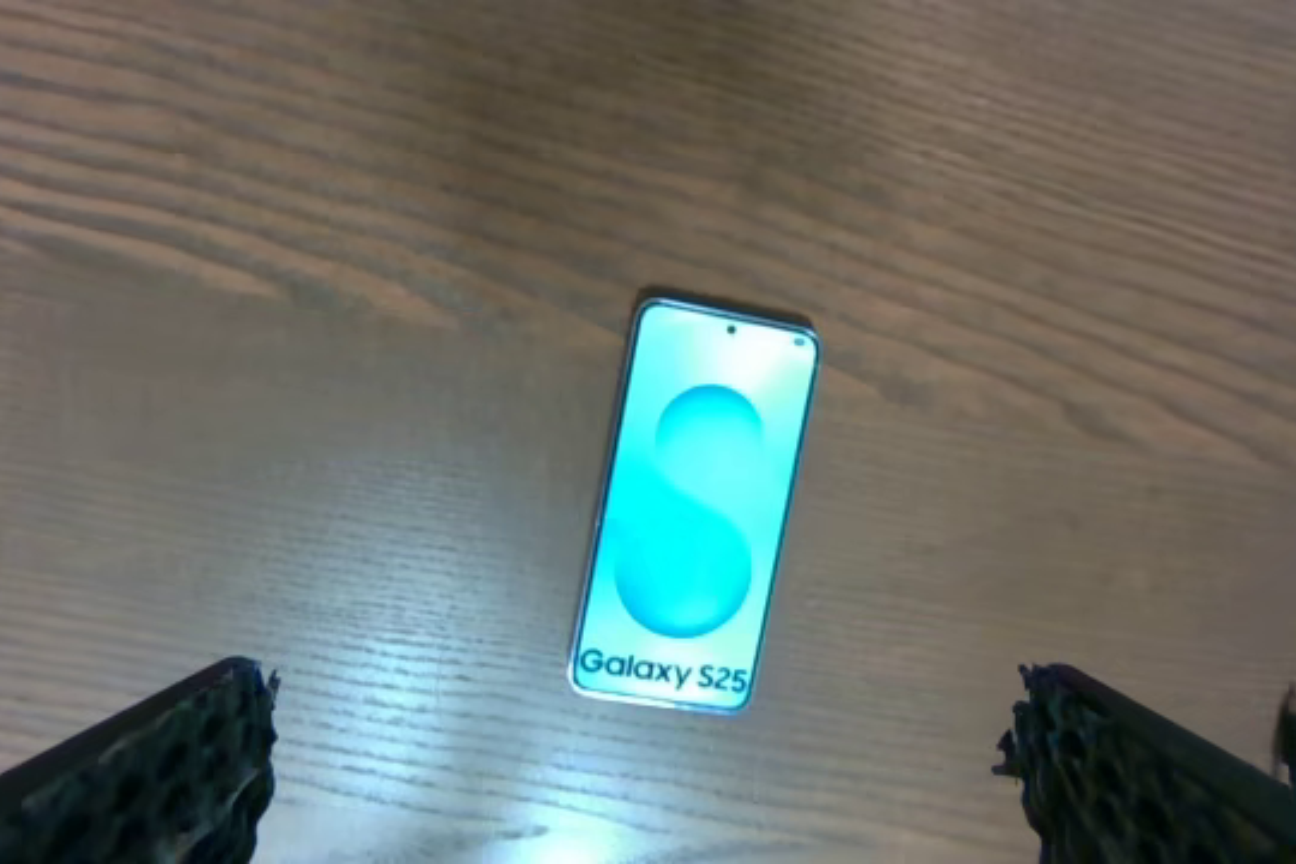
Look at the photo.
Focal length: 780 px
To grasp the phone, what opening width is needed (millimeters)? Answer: 69 mm.
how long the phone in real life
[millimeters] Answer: 151 mm.
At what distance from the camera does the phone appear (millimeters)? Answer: 283 mm.
